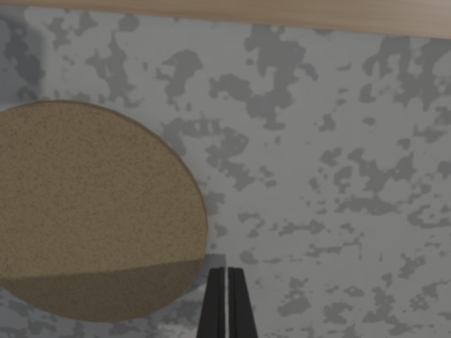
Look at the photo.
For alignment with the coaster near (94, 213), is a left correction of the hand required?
yes
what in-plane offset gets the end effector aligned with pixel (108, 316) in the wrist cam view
left by 5.2 cm / down by 3.0 cm
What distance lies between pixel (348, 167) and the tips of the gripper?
6.1 cm
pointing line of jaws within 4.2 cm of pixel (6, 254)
no
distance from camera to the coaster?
12.8 cm
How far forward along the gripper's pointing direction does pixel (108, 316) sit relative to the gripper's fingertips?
0.5 cm
